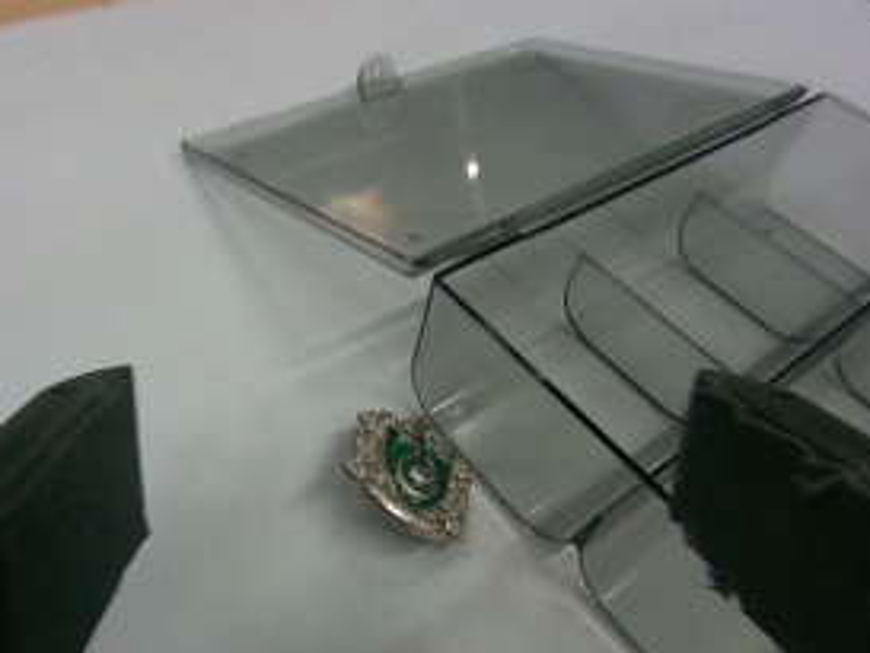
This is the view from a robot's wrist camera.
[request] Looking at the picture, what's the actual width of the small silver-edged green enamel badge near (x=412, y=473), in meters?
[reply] It measures about 0.038 m.
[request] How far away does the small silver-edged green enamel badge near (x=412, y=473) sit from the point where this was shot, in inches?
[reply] Roughly 6.5 in.
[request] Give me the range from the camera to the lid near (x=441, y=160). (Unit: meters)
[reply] Around 0.259 m.
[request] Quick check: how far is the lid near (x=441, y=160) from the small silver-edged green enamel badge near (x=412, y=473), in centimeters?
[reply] Close to 14.3 cm.
